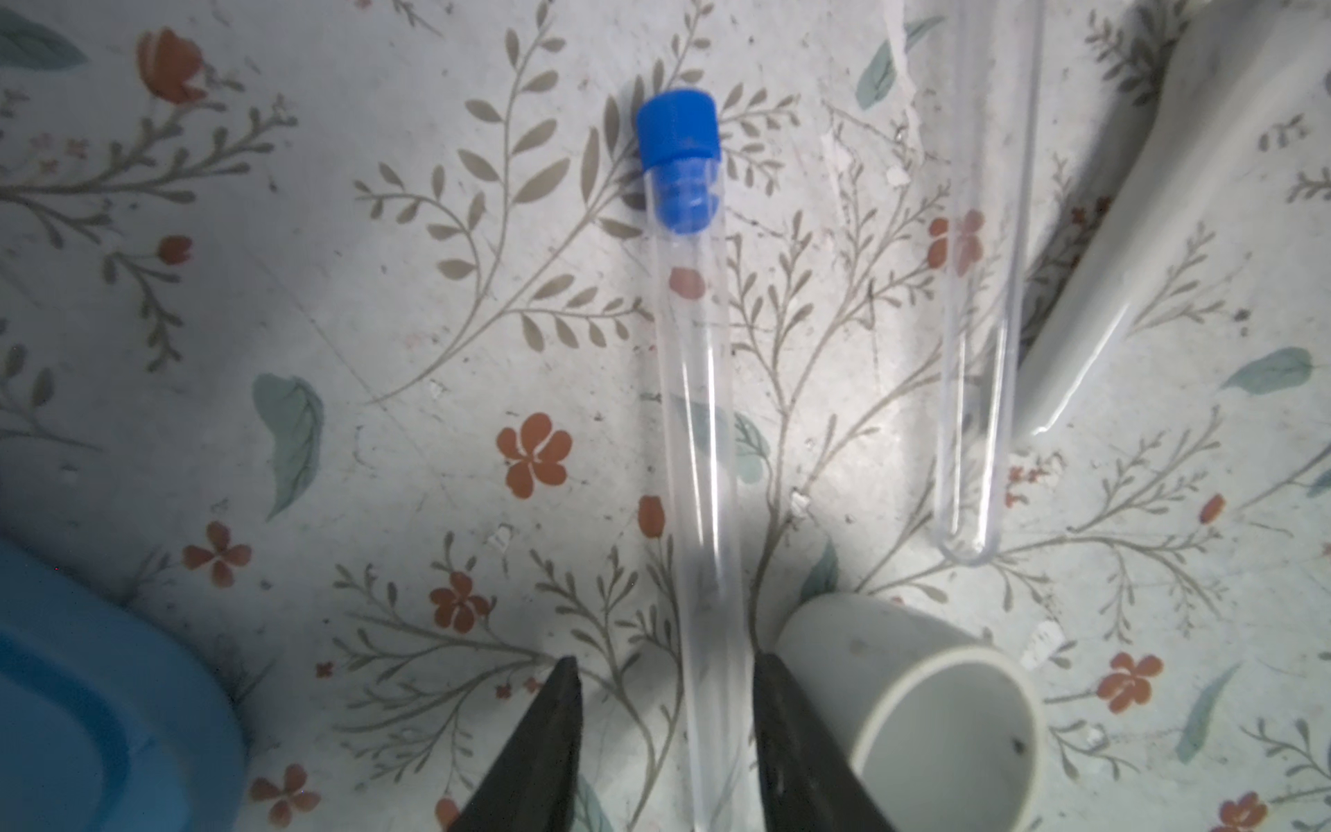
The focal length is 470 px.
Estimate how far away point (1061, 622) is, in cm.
12.3
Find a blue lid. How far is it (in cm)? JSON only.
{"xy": [676, 119], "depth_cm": 8.5}
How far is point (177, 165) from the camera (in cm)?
8.8
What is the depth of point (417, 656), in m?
0.106
